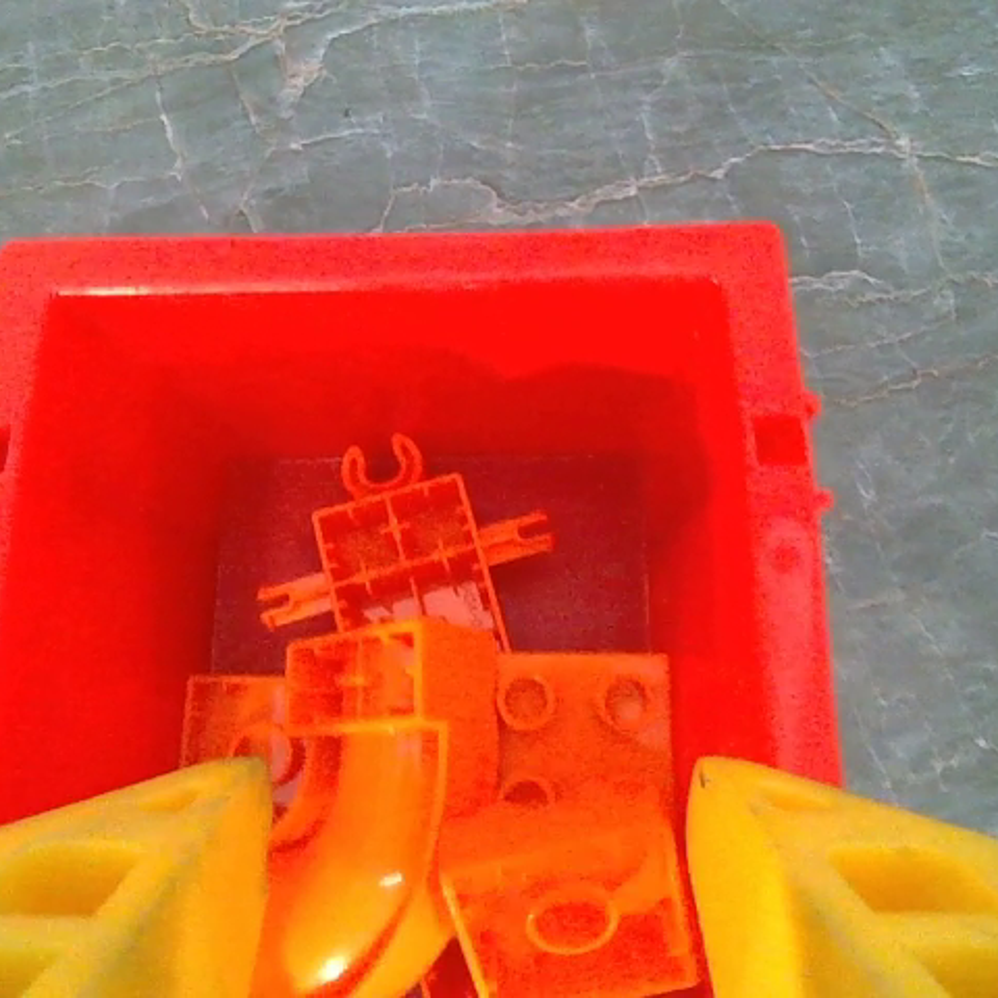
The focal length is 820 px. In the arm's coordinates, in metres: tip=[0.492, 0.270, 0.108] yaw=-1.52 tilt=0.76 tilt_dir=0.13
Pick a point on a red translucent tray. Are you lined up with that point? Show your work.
Red translucent tray: at (369, 260)
Where the gripper would land, going straight down: (500, 785)
Gap right in the image ≈ -0.017 m
Gap up in the image ≈ 0.076 m
Image right, in the arm's axes = (cos(yaw), sin(yaw)) = (cos(-1.52), sin(-1.52)) = (0.051, -0.999)
Image up, in the arm's axes = (-sin(yaw), cos(yaw)) = (0.999, 0.051)
Move = gap right · image right + gap up · image up = -0.017 · (0.051, -0.999) + 0.076 · (0.999, 0.051) = (0.075, 0.021) m
New position = tip + move = (0.492, 0.270) + (0.075, 0.021) = (0.567, 0.291) m
Length of the move = √(0.075² + 0.021²) = 0.078 m
Lined up (within 0.02 m)? 0.078 ≥ 0.02, so no
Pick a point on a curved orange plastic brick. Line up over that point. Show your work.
Curved orange plastic brick: at (362, 822)
Where the gripper would land, going straight down: (500, 785)
Gap right in the image ≈ -0.021 m
Gap up in the image ≈ -0.005 m
Image right, in the arm's axes = (cos(yaw), sin(yaw)) = (cos(-1.52), sin(-1.52)) = (0.051, -0.999)
Image up, in the arm's axes = (-sin(yaw), cos(yaw)) = (0.999, 0.051)
Move = gap right · image right + gap up · image up = -0.021 · (0.051, -0.999) + (-0.005) · (0.999, 0.051) = (-0.006, 0.021) m
New position = tip + move = (0.492, 0.270) + (-0.006, 0.021) = (0.486, 0.291) m
Length of the move = √((-0.006)² + 0.021²) = 0.022 m
Lined up before moving (within 0.02 m)? 0.022 ≥ 0.02, so no
